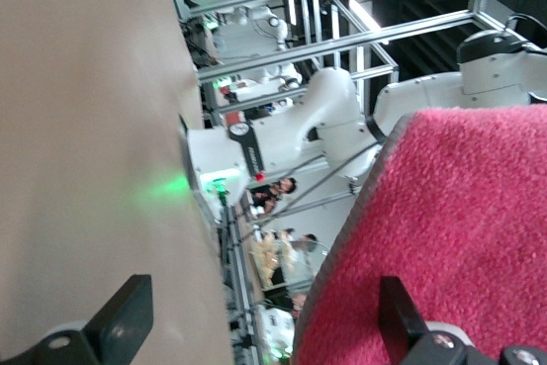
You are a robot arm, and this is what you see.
Operator: Does the pink cloth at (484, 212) lie left or right of the jaws?
Robot: right
Operator: In the gripper's frame of reference, is the pink cloth up or down from the jaws' axis, and how much? Use inches.
Robot: 1.4 up
Operator: Camera-to-pink cloth range? Use inches. Just the number.
Robot: 5.8
